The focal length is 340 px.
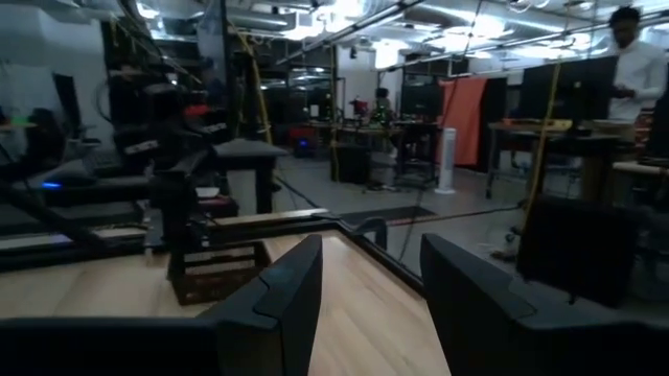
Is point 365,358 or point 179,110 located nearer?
point 365,358

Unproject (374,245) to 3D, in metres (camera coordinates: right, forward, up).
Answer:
(0.077, 0.719, -0.120)

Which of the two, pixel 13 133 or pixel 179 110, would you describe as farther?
pixel 13 133

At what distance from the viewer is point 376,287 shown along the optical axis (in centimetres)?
58.0

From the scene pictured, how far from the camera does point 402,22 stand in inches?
202.32

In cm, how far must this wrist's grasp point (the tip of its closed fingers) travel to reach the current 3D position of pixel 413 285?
50.3

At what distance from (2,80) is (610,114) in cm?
552.8

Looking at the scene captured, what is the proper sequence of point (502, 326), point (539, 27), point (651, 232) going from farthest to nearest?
1. point (539, 27)
2. point (651, 232)
3. point (502, 326)

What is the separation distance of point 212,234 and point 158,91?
13.27 inches

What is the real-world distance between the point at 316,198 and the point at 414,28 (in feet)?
10.639

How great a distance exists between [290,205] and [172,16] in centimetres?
318.8

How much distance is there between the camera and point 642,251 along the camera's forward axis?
2.083 meters

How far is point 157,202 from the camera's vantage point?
70.8 centimetres

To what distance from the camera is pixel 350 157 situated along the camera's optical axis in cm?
445.0

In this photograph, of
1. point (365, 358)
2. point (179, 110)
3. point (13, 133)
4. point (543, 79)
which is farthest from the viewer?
point (13, 133)

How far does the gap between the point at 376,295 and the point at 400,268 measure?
84mm

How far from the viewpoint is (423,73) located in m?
5.265

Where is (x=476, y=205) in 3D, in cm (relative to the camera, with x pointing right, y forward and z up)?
(155.8, 384.5, -18.4)

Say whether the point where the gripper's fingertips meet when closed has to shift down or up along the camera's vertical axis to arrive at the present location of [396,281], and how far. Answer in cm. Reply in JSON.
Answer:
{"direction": "down", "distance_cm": 14.5}

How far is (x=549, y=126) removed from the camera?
2549mm

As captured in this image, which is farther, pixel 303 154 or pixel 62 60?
pixel 303 154

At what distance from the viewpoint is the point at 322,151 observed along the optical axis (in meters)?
5.465

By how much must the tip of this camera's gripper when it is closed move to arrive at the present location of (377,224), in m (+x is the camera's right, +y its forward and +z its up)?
(0.083, 0.698, -0.064)

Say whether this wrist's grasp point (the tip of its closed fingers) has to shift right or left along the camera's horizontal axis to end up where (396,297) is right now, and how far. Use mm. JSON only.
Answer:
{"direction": "right", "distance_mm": 84}

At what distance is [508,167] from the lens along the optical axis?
4.312 metres

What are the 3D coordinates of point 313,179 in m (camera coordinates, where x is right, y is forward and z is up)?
(-0.358, 4.904, 0.141)

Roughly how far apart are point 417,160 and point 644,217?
3026mm
